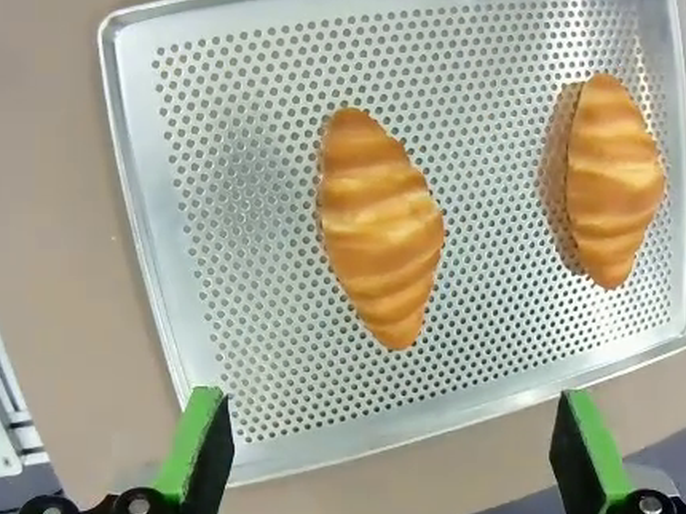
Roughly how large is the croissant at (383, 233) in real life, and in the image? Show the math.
Real size ≈ 12.9 cm
Edge pixels: (329, 120), (423, 317)
Apparent size = √((423 - 329)² + (317 - 120)²) = 218 px
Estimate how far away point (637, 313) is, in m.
0.430
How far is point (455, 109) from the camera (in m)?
0.355
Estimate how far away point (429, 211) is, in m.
0.324
